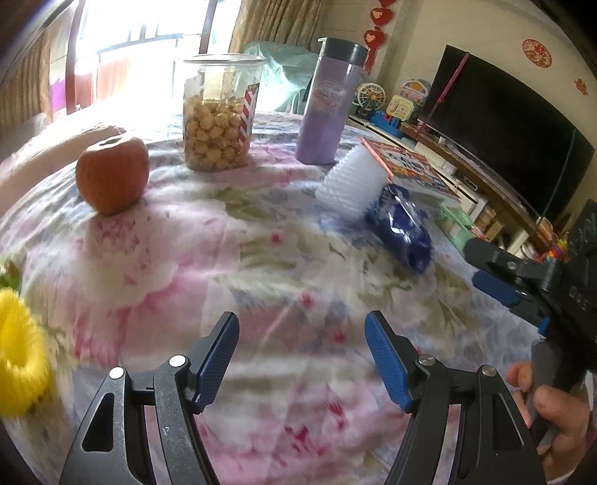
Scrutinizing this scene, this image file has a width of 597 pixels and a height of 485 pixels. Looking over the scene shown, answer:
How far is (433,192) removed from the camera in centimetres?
30.7

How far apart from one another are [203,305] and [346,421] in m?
0.123

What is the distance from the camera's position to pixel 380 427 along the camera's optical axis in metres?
0.113

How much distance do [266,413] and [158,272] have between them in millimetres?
130

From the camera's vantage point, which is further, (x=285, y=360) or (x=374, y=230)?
(x=374, y=230)

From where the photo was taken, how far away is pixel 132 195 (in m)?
0.182

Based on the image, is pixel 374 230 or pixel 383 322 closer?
pixel 383 322

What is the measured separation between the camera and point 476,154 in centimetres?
104.7

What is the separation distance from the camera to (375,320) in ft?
0.339

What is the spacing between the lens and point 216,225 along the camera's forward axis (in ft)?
0.657

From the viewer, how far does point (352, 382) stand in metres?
0.134

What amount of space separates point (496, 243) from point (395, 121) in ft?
3.508

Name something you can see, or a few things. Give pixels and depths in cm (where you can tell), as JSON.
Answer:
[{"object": "white foam fruit net", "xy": [353, 182]}, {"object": "yellow ring toy", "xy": [19, 354]}, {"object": "purple flask", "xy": [328, 104], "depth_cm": 25.2}, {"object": "apple", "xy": [112, 175], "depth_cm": 15.3}, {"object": "TV", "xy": [504, 123]}]

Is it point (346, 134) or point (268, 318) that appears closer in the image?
point (268, 318)

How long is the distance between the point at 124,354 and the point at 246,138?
261mm

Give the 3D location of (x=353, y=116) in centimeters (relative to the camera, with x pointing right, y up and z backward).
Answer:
(39.0, 105.3, -148.5)

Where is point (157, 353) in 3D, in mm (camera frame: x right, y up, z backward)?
(-92, -62, -117)

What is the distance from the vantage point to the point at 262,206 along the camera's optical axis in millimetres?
231
